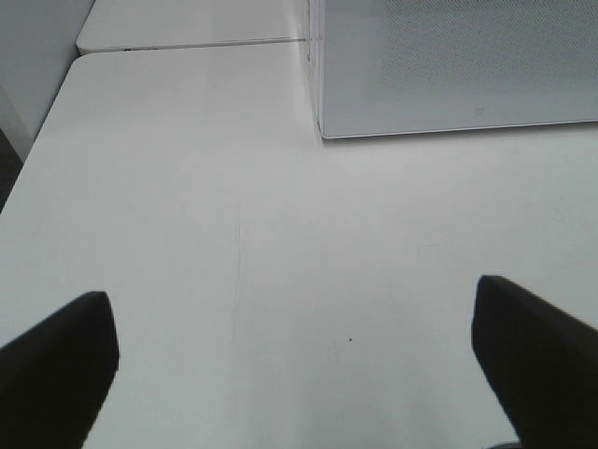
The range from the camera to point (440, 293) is 0.410 metres.
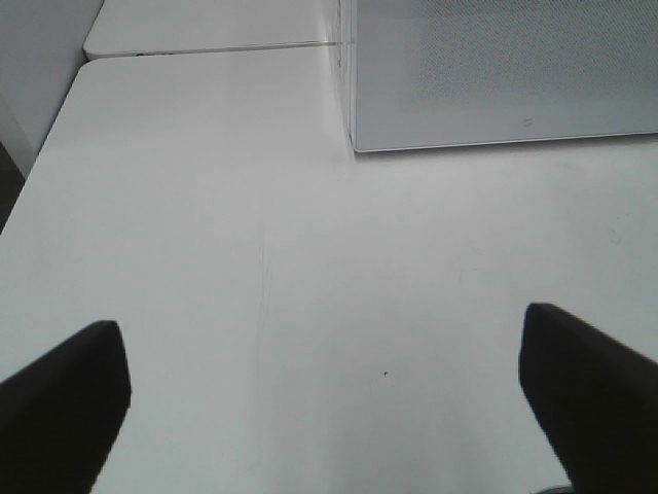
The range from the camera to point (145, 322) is 0.424 metres.
